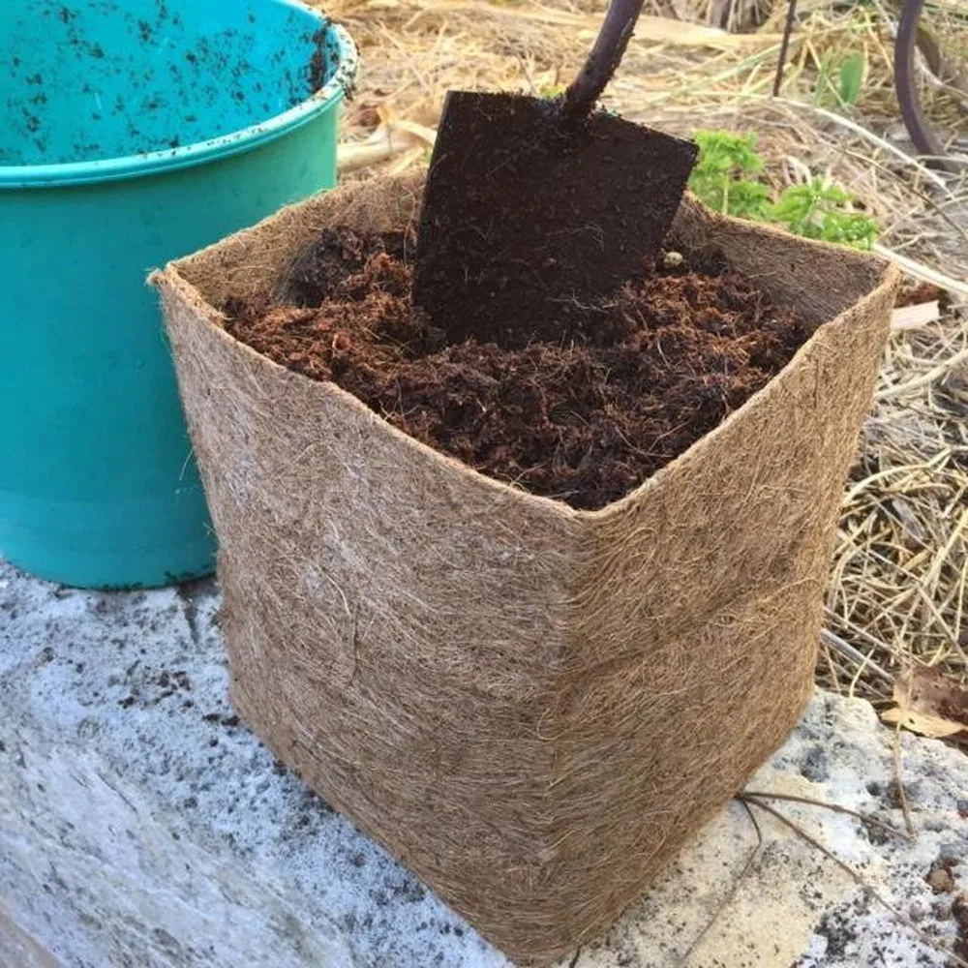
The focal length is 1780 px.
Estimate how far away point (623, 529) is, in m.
0.645
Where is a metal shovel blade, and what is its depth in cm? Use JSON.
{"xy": [539, 215], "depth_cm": 81.4}
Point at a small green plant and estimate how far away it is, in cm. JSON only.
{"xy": [757, 200], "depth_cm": 116.5}
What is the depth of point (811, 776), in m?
0.881
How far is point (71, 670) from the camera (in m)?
0.929
